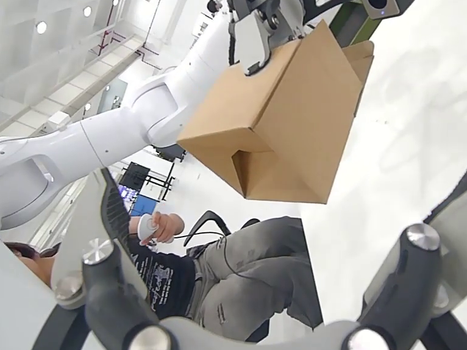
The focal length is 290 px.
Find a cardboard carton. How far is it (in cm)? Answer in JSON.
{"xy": [272, 131], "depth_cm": 16.9}
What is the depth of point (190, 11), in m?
5.757
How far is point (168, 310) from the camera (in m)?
0.842
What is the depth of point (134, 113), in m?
0.469
